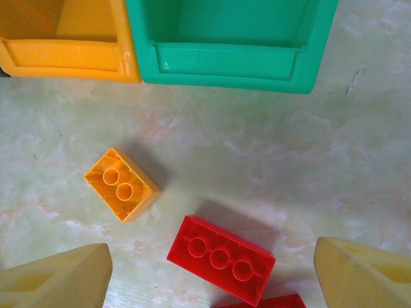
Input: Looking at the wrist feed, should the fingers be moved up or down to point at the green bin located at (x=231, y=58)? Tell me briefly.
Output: Up, in its own frame.
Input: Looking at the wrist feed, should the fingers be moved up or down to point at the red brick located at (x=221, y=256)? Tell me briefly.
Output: Down, in its own frame.
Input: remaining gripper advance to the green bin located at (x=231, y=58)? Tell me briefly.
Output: About 10.5 centimetres.
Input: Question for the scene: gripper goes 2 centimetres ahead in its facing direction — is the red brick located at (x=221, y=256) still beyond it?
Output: Yes.
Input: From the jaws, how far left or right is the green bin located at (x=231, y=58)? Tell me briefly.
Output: 1.4 centimetres to the right, more or less.
